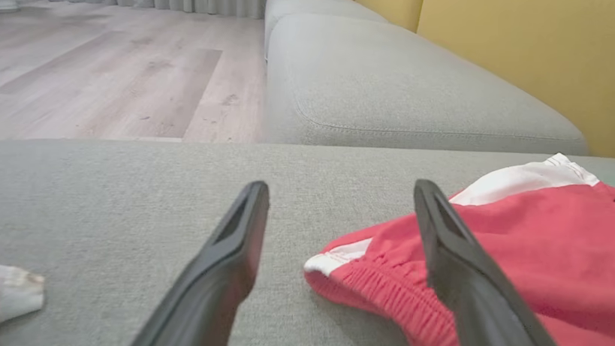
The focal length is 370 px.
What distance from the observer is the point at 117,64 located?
5.910ft

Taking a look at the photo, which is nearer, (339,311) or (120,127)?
(339,311)

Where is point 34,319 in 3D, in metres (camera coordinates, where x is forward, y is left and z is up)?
(0.184, 0.131, -0.070)

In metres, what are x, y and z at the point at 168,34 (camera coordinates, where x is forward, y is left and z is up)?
(2.451, 0.904, 0.911)

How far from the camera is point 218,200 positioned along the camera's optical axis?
27.8cm

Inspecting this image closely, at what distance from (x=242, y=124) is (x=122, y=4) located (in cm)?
271.7

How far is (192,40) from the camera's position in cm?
237.1

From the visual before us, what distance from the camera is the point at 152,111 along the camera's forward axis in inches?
53.26

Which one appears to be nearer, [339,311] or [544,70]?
[339,311]

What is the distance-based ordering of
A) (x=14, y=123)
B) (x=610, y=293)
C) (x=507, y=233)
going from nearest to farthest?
(x=610, y=293), (x=507, y=233), (x=14, y=123)

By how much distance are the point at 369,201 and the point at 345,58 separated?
0.57 meters

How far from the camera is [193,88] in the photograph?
5.251 ft

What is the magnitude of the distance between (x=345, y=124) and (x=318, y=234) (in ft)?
1.06

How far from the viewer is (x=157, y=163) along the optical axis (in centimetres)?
32.7

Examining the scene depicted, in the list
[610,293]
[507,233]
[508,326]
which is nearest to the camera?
[508,326]

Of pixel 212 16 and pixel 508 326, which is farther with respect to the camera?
pixel 212 16

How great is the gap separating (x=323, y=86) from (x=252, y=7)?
3123 mm

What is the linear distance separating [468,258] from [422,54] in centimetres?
94.3

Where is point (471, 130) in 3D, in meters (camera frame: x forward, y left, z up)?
(0.563, -0.261, 0.068)

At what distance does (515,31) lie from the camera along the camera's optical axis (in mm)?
883

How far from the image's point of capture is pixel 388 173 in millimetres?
333

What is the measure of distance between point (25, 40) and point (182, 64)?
2.913 feet

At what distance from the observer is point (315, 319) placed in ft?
0.62
